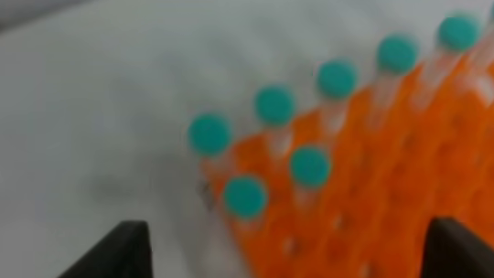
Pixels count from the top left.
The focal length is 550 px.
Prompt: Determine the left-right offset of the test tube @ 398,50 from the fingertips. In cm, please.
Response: right: 6.2 centimetres

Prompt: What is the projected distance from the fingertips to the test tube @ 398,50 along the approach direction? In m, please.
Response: approximately 0.177 metres

